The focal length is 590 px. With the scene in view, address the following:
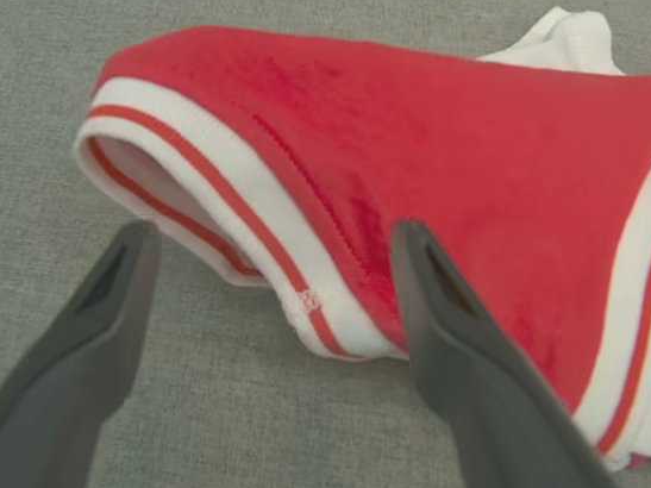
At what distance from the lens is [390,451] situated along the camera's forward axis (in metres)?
0.178

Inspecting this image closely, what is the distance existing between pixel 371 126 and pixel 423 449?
96 mm

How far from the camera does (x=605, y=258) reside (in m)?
0.173

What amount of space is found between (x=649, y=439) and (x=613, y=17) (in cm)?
19.4

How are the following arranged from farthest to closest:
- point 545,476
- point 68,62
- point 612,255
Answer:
point 68,62 → point 612,255 → point 545,476

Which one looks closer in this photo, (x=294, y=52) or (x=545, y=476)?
(x=545, y=476)

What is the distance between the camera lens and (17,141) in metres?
0.208

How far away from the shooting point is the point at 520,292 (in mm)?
161

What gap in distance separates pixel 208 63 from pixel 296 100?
0.90 inches

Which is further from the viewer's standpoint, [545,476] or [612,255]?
[612,255]

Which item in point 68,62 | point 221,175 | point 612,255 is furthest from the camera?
point 68,62

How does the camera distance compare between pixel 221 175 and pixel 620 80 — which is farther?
pixel 620 80

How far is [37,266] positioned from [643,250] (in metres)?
0.187

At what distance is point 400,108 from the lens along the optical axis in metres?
0.156

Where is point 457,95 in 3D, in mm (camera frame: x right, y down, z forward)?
(37, -42, 169)

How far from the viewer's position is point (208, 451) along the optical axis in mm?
172

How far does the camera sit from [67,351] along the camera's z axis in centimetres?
7.3

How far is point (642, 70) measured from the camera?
255 mm

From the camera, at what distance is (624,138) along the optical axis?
0.624ft

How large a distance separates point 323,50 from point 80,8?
15.3cm

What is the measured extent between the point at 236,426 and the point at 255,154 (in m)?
0.089

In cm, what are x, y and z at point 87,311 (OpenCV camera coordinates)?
(-3.4, 1.0, 8.0)

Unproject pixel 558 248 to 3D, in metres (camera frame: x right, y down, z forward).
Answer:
(0.064, 0.001, 0.170)
